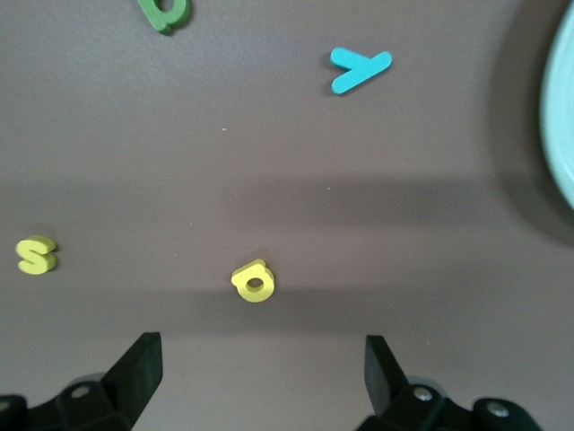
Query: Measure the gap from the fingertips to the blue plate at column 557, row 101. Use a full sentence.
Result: The blue plate at column 557, row 101 sits 194 millimetres from the gripper's fingertips.
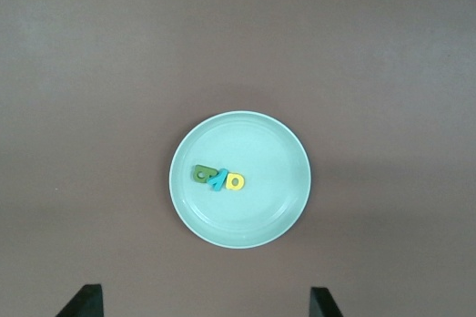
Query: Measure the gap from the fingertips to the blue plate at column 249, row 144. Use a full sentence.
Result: The blue plate at column 249, row 144 sits 353 millimetres from the gripper's fingertips.
